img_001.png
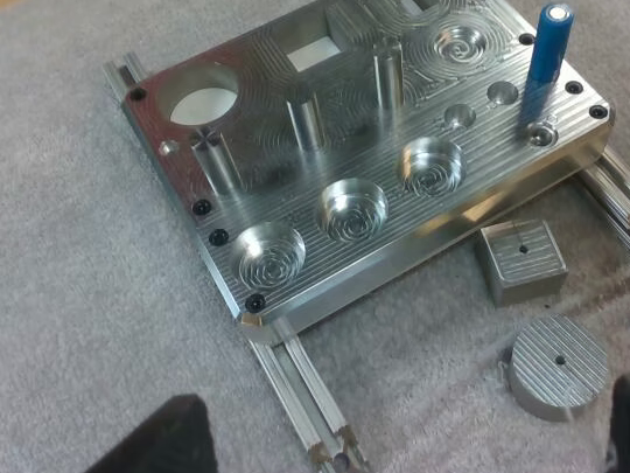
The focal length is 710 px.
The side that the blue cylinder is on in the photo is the right.
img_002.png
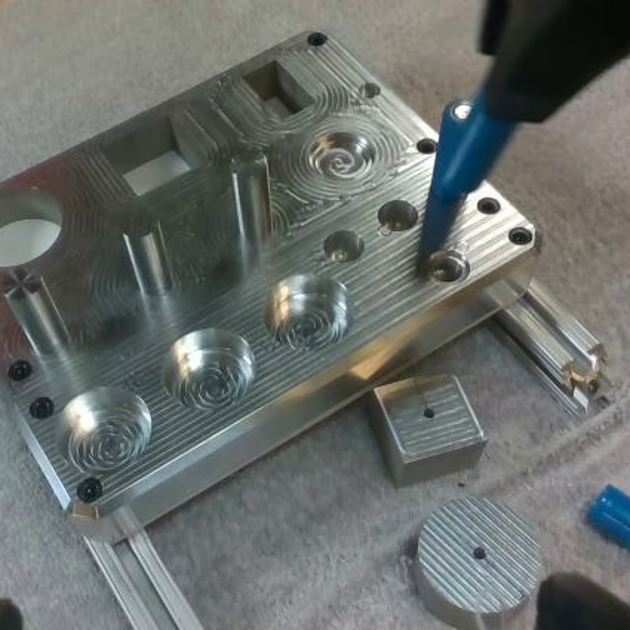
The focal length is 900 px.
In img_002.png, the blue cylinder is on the right.
